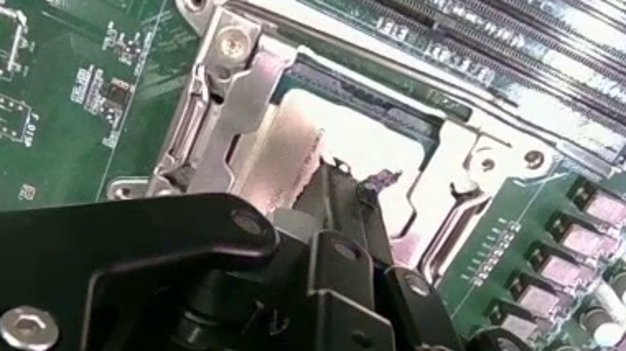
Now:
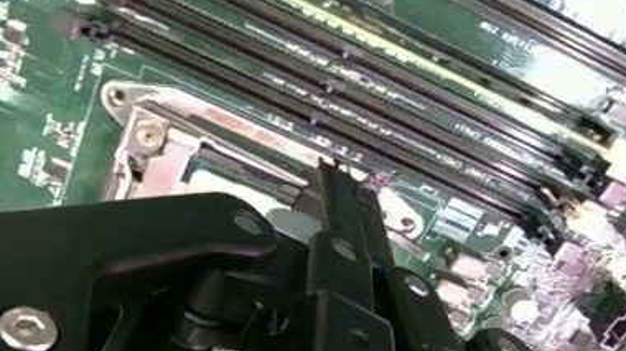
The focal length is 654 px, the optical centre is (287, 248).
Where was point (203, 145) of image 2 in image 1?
[299, 58]
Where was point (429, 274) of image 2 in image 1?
[553, 220]
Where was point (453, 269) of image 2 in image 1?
[588, 211]
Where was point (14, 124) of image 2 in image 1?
[67, 36]
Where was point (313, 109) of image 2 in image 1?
[435, 12]
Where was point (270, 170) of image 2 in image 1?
[376, 92]
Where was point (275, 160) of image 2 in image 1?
[383, 78]
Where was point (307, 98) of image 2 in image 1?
out of view
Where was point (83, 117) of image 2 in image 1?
[151, 27]
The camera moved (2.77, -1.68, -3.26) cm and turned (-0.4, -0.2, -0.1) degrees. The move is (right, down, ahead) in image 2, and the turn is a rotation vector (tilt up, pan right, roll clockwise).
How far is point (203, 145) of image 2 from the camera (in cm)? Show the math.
In image 1: (299, 58)
Lens distortion: small
Corrected for the turn = (299, 58) rotated by (0.4, 0.2, 0.1) degrees = (302, 53)
Shift in x = 302 - 203 = 99 px
Pixels from centre = 302 - 287 = 15 px
Depth = (focal length · move right - pixels from centre · move ahead) / shift = (654 · 2.77 - 15 · (-3.26)) / 99 = (1811.58 - (-48.9)) / 99 = 1860.48 / 99 = 18.8 cm
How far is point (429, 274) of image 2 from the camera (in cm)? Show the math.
In image 1: (553, 220)
Lens distortion: small
Corrected for the turn = (553, 220) rotated by (0.4, 0.2, 0.1) degrees = (556, 216)
Shift in x = 556 - 429 = 127 px
Pixels from centre = 556 - 287 = 269 px
Depth = (focal length · move right - pixels from centre · move ahead) / shift = (654 · 2.77 - 269 · (-3.26)) / 127 = (1811.58 - (-876.94)) / 127 = 2688.52 / 127 = 21.2 cm
